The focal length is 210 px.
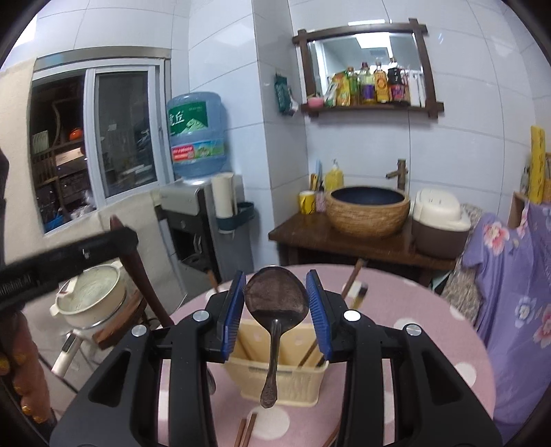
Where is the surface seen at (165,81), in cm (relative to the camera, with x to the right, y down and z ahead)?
(-60.5, -77.3, 85.4)

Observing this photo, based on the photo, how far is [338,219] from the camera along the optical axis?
81.0 centimetres

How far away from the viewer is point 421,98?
0.69m

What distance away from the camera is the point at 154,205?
37.70 inches

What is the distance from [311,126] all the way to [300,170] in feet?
0.91

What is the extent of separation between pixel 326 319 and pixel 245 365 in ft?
0.65

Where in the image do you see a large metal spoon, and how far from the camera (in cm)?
(276, 299), 10.8 cm

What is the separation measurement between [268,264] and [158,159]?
82.2cm

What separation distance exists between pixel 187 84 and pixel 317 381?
1391mm

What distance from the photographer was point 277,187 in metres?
0.99

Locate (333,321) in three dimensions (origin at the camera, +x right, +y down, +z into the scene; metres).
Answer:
(0.023, 0.040, 0.077)

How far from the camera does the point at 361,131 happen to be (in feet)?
3.24

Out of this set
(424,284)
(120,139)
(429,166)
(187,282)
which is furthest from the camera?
(187,282)

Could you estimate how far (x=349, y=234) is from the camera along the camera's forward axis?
0.81 metres

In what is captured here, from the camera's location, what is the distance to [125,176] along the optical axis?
0.85 metres

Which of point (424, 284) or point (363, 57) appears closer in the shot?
point (424, 284)

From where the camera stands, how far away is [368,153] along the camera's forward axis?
3.322 feet

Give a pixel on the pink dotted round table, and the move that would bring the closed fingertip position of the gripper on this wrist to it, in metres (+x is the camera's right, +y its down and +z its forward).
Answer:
(413, 309), offset (0.340, 0.181, 0.281)

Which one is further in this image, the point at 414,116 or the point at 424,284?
the point at 414,116

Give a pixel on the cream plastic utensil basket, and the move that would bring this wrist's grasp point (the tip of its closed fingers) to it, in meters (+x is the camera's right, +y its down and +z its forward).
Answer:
(293, 382), offset (0.021, 0.169, 0.085)
